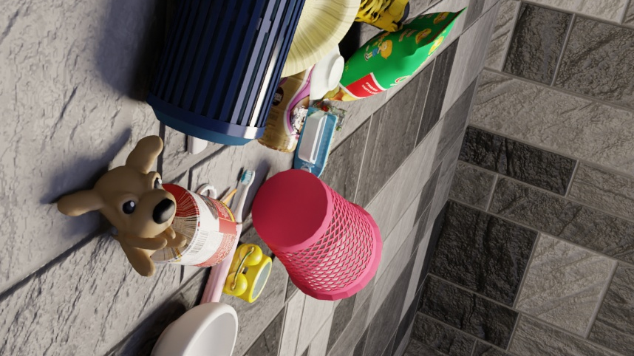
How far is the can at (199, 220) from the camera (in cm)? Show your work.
Endpoints: (181, 186), (169, 263)
Real span ≈ 9.2 cm
Apparent span = √((181 - 169)² + (263 - 186)²) = 78 px
Focal length ≈ 680 px
Depth = focal length · real span / apparent span = 680 · 9.2 / 78 = 80.2 cm
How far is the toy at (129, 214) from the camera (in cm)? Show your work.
Endpoints: (59, 212), (161, 138)
Real span ≈ 12.8 cm
Apparent span = √((161 - 59)² + (212 - 138)²) = 126 px
Depth = focal length · real span / apparent span = 680 · 12.8 / 126 = 69.1 cm
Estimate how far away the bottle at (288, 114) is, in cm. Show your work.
Endpoints: (312, 66), (281, 152)
Real span ≈ 13.3 cm
Apparent span = √((312 - 281)² + (152 - 66)²) = 91 px
Depth = focal length · real span / apparent span = 680 · 13.3 / 91 = 99.4 cm
